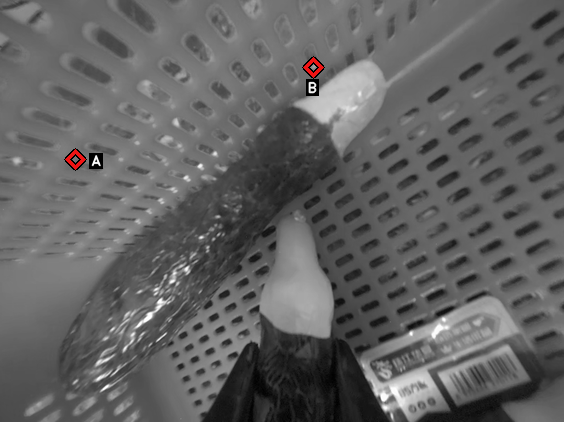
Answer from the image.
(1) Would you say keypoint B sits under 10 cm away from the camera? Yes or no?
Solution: yes
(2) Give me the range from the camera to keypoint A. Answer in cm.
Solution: 6.4 cm
